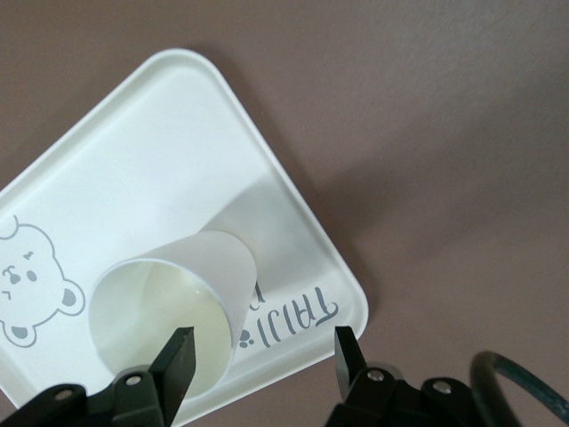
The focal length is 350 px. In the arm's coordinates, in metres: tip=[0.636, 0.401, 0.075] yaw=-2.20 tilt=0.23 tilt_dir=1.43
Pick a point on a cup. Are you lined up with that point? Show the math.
Cup: pixel (198, 262)
Where the gripper would land: (290, 279)
Error right in the picture: about -0.031 m
Error up in the picture: about 0.036 m
Picture right, in the arm's axes = (cos(yaw), sin(yaw)) = (cos(-2.20), sin(-2.20)) = (-0.589, -0.808)
Picture up, in the arm's axes = (-sin(yaw), cos(yaw)) = (0.808, -0.589)
Move = error right * picture right + error up * picture up = -0.031 * (-0.589, -0.808) + 0.036 * (0.808, -0.589) = (0.047, 0.004) m
New position = tip + move = (0.636, 0.401) + (0.047, 0.004) = (0.683, 0.405) m
Distance to move = sqrt(0.047^2 + 0.004^2) = 0.047 m
Lined up (within 0.02 m)? 0.047 >= 0.02, so no
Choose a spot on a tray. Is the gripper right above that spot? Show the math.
Tray: pixel (169, 160)
Where the gripper would land: (290, 279)
Error right in the picture: about -0.081 m
Error up in the picture: about 0.081 m
Picture right, in the arm's axes = (cos(yaw), sin(yaw)) = (cos(-2.20), sin(-2.20)) = (-0.589, -0.808)
Picture up, in the arm's axes = (-sin(yaw), cos(yaw)) = (0.808, -0.589)
Move = error right * picture right + error up * picture up = -0.081 * (-0.589, -0.808) + 0.081 * (0.808, -0.589) = (0.113, 0.018) m
New position = tip + move = (0.636, 0.401) + (0.113, 0.018) = (0.749, 0.419) m
Distance to move = sqrt(0.113^2 + 0.018^2) = 0.114 m
Lined up (within 0.02 m)? 0.114 >= 0.02, so no
